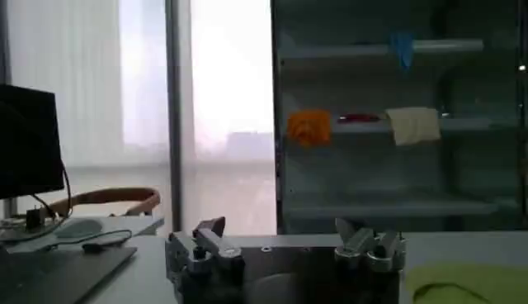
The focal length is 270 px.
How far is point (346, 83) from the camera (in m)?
1.562
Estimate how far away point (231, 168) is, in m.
1.810
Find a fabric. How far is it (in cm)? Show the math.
Position in the image: (413, 121)
Endpoints: (392, 127), (438, 122)
Apparent size = √((438 - 392)² + (127 - 122)²) = 46 px
Actual size ≈ 19.7 cm
Depth = focal length × actual size / apparent size = 270 × 19.7 / 46 = 115.6 cm
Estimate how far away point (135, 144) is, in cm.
188.1
